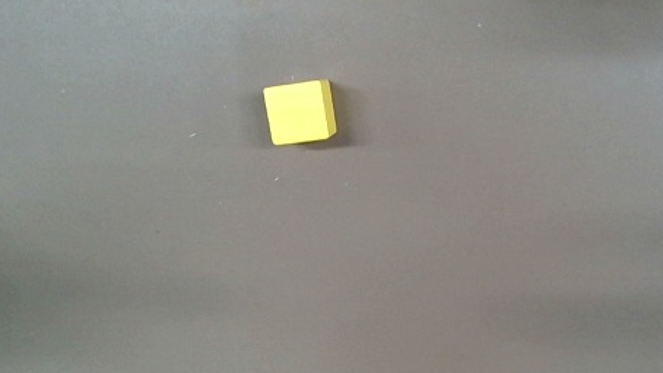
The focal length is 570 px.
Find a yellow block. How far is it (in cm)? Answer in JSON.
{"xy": [301, 116], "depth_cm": 47.6}
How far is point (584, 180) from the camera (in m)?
0.523
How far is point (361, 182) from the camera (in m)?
0.540
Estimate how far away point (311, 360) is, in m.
0.593
